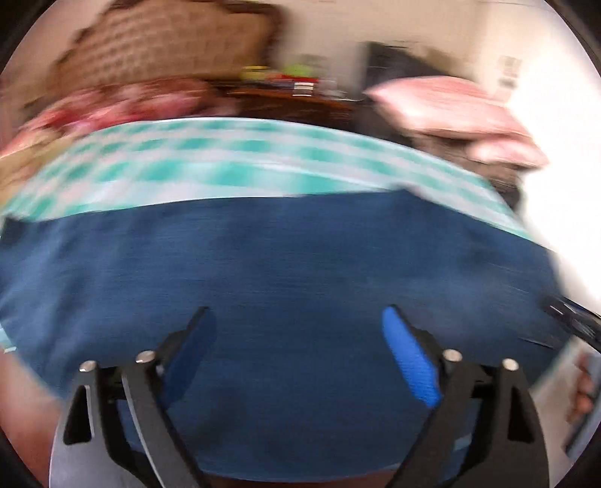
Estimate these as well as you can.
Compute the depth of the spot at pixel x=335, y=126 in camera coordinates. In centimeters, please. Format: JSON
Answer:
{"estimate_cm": 101.8}
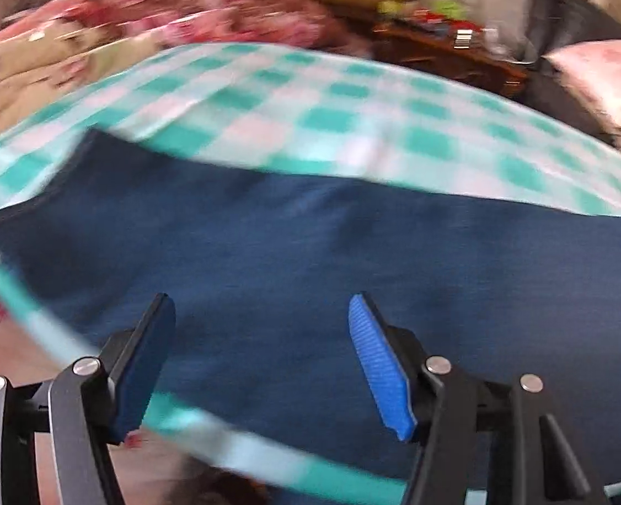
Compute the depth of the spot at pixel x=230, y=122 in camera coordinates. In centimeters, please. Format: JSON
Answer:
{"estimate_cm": 32.9}
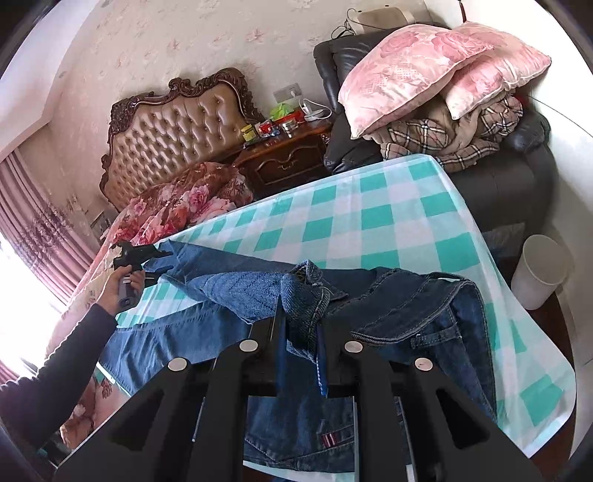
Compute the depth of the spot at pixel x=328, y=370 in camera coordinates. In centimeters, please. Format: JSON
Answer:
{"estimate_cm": 7.1}
